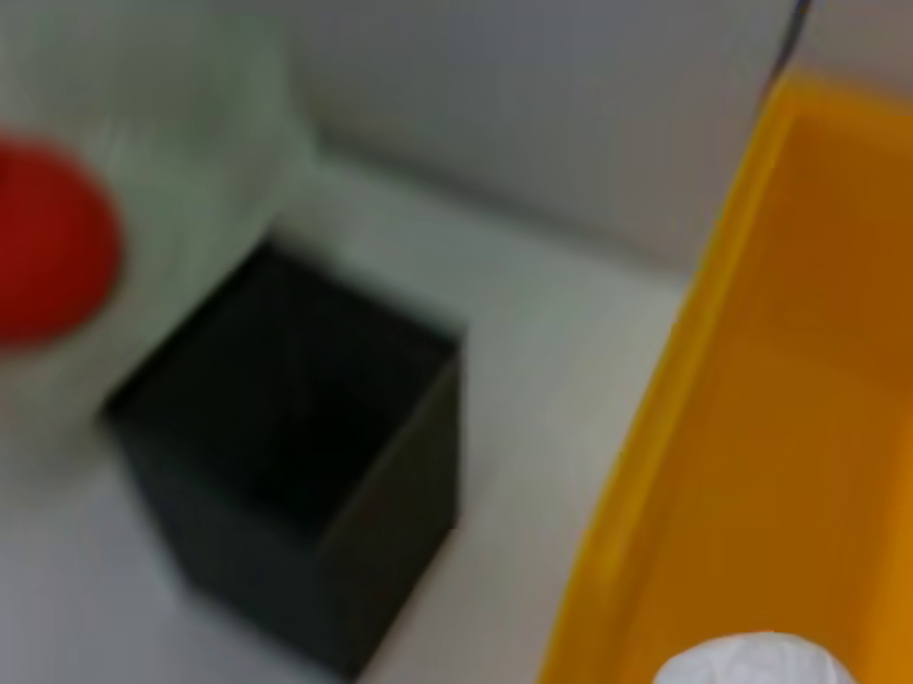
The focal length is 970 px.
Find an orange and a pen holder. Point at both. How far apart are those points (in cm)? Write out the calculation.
Orange: at (50, 242), depth ≈ 37.1 cm
Pen holder: at (299, 475), depth ≈ 35.6 cm
Gap across the image ≈ 12.9 cm
Depth gap = 37.1 − 35.6 = 1.5 cm
Straight-line distance = √(gap across the image² + depth gap²) = √(12.9² + 1.5²) = 13.0 cm
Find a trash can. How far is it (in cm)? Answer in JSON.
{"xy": [841, 394], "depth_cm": 39.3}
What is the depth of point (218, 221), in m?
0.43
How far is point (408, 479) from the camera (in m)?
0.29
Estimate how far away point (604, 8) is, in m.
0.37
